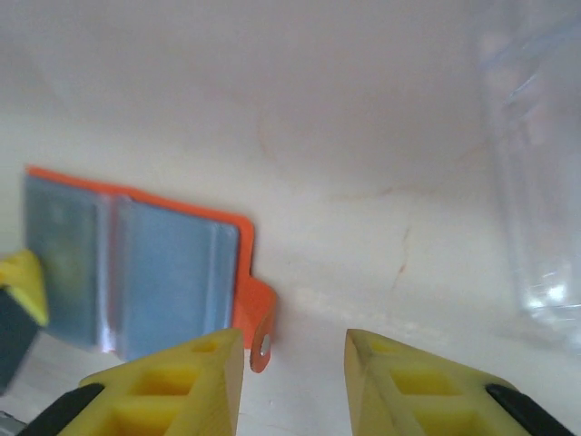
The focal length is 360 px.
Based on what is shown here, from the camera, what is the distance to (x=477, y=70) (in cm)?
13.1

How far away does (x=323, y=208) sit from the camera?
16.0cm

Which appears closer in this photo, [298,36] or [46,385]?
[298,36]

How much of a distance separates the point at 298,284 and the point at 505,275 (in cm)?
8.8

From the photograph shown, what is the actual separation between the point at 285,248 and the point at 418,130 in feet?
0.26

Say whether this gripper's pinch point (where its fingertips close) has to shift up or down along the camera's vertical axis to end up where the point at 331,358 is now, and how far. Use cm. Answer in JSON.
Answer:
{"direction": "down", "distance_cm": 3.5}

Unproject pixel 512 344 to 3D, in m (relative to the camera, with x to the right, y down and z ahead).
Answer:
(0.094, 0.053, 0.148)

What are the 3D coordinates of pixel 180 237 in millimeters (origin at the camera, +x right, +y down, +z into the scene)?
(-55, 10, 181)

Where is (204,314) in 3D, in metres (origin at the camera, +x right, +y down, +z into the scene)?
(-0.044, 0.050, 0.186)

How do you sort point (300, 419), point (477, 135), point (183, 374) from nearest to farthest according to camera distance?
1. point (183, 374)
2. point (477, 135)
3. point (300, 419)

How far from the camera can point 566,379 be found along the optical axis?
14.5 cm

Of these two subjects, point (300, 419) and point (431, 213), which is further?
point (300, 419)

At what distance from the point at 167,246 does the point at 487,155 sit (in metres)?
0.15

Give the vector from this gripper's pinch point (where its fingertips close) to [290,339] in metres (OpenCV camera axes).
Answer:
(-0.001, 0.027, 0.086)

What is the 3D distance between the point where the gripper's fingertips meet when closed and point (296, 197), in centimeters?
8.1

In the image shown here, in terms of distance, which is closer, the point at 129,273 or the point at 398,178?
the point at 398,178

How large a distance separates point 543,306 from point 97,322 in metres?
0.23

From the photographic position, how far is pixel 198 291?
18.4 cm

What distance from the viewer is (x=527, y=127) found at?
0.13 metres

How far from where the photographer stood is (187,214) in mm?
178

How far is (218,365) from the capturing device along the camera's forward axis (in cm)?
7.1

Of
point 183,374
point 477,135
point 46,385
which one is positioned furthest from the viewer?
point 46,385

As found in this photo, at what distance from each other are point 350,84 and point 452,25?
42 millimetres

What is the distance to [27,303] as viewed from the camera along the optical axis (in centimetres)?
18.0

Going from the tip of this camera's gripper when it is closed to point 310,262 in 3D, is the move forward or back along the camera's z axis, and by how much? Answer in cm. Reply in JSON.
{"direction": "forward", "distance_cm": 7.4}

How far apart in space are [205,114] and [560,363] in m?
0.19

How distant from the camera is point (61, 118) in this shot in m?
0.19
